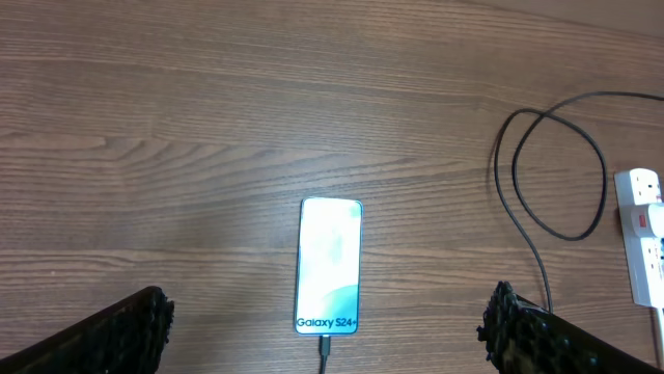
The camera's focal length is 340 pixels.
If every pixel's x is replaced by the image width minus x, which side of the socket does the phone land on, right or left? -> right
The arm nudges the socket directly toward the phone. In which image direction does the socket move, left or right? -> left
